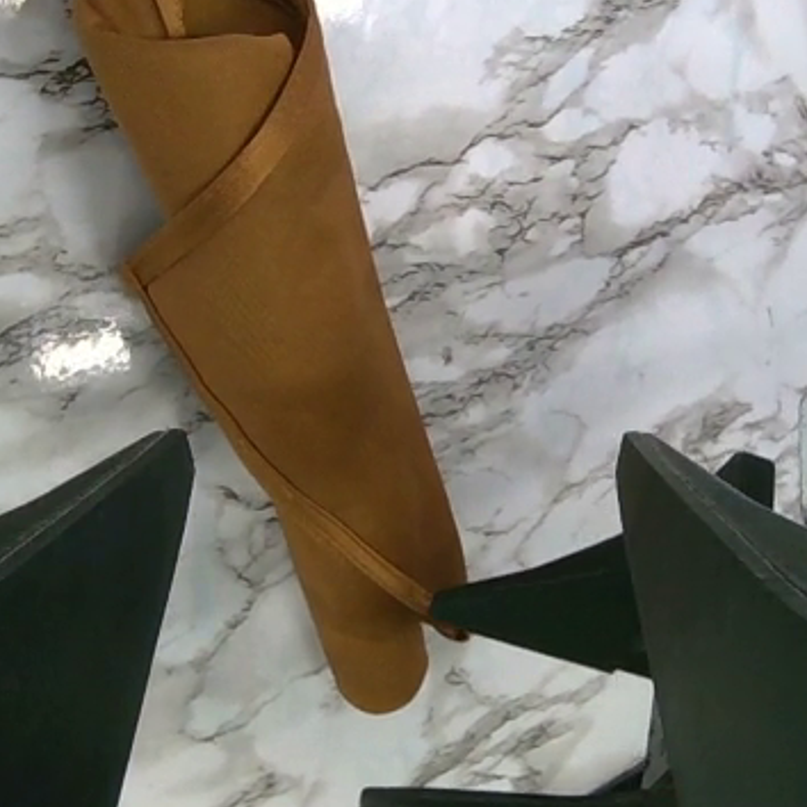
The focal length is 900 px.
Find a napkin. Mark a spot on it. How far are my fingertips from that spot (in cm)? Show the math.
Where the fingertips would meet: at (401, 452), depth ≈ 14.9 cm
Napkin: at (274, 283), depth ≈ 23.2 cm
Forward = object depth - fingertip depth = 23.2 - 14.9 = 8.3 cm
Right of the fingertips ≈ -3.6 cm
Down from the fingertips ≈ -3.3 cm
Total distance = √(forward² + right² + down²) = √(8.3² + (-3.6)² + (-3.3)²) = 9.6 cm
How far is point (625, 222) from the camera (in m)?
0.36
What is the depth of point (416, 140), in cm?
29.4
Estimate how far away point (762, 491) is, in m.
0.24
